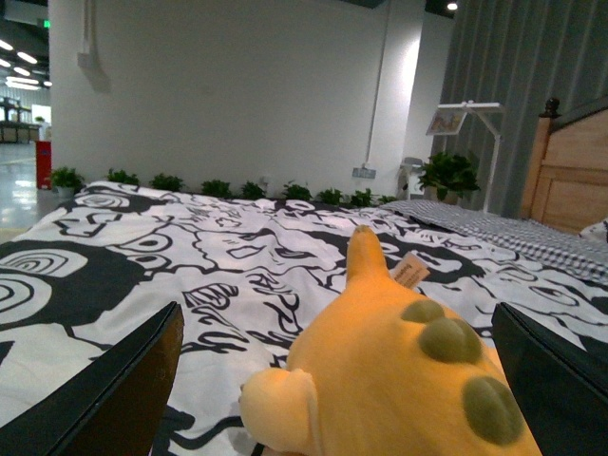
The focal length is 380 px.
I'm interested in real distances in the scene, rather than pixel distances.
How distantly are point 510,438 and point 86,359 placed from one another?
0.312 m

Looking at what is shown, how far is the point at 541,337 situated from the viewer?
0.085 metres

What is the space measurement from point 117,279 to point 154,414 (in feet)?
1.581

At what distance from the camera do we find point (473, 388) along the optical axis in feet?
0.419

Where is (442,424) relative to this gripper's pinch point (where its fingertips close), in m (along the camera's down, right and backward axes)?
(0.043, 0.039, -0.027)

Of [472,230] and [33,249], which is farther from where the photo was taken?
[472,230]

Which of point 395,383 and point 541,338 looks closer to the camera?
point 541,338

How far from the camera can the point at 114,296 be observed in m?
0.456

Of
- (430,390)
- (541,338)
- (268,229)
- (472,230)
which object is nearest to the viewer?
(541,338)

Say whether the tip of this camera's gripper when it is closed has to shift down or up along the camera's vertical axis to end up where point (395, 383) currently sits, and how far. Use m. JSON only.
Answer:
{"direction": "down", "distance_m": 0.038}

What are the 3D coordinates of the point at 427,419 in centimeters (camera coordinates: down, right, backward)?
(6.6, 4.4, -13.2)

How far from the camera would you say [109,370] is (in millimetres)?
73

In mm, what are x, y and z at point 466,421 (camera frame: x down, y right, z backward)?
(62, 53, -122)

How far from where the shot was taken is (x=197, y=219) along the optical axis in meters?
0.959

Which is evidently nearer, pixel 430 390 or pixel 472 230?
pixel 430 390

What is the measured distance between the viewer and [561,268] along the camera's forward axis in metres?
0.882

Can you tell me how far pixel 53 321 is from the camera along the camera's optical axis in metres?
0.374

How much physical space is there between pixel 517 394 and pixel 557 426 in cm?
1.3

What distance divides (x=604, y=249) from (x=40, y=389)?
1262 millimetres

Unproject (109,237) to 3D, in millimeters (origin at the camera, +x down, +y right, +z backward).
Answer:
(9, -372, -719)

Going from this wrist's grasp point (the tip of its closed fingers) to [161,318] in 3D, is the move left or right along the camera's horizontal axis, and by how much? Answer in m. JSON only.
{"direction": "left", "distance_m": 0.042}

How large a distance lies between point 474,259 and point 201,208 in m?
0.777

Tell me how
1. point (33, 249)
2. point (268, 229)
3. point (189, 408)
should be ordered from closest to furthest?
1. point (189, 408)
2. point (33, 249)
3. point (268, 229)

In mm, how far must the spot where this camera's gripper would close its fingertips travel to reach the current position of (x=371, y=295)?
153

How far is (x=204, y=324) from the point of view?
1.240 feet

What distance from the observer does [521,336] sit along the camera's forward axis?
0.090 m

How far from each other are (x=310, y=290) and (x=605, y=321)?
46.0cm
